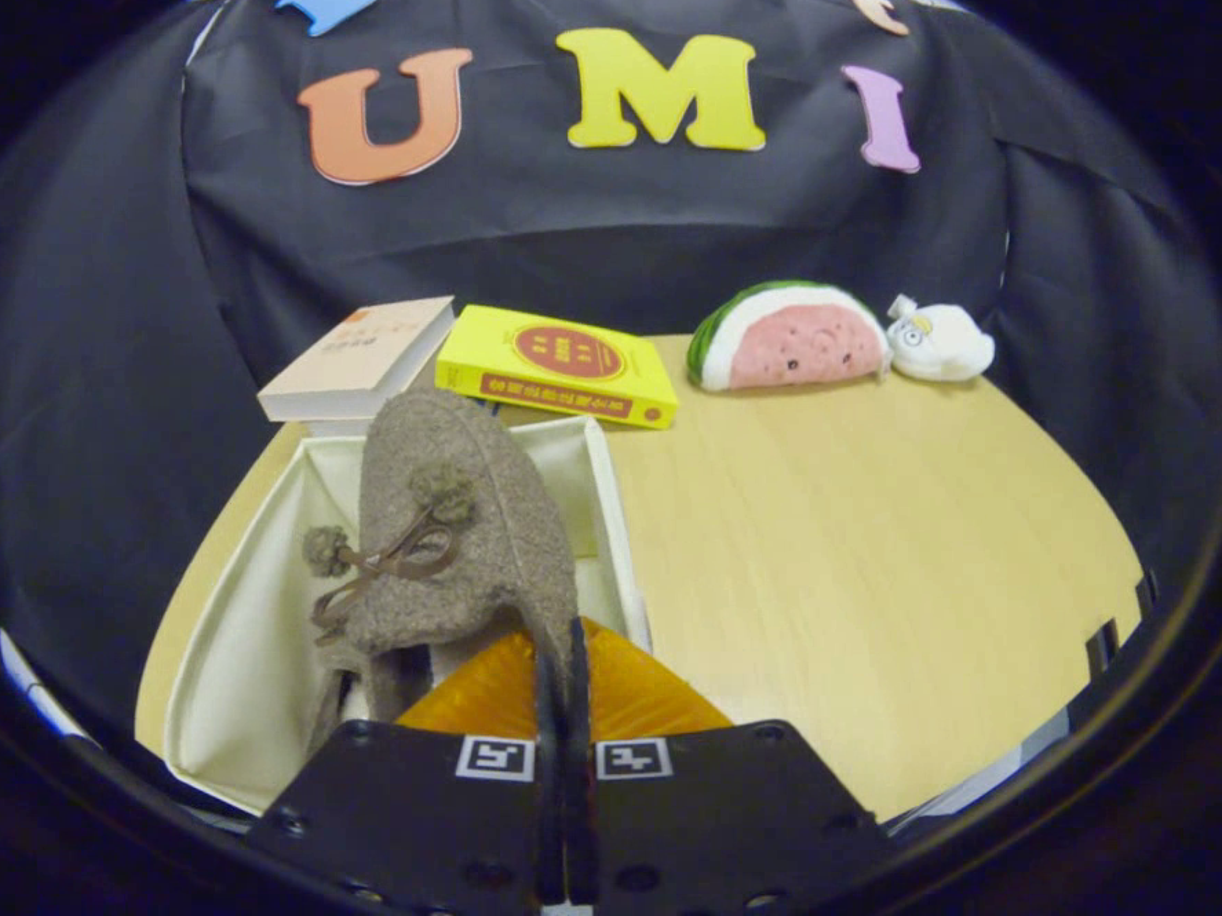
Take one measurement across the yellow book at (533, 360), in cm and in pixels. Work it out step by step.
Physical span ≈ 25.7 cm
Edges: (444, 345), (672, 385)
Span in pixels = sqrt((672 - 444)^2 + (385 - 345)^2) = 231 px
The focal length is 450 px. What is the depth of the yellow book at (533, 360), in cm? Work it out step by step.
Depth = focal length * physical span / span in pixels = 450 * 25.7 / 231 = 50.1 cm
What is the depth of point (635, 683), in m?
0.097
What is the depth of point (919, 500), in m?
0.352
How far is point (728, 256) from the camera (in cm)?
73.1
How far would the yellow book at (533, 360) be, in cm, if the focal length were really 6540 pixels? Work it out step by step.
Depth = focal length * physical span / span in pixels = 6540 * 25.7 / 231 = 727.6 cm
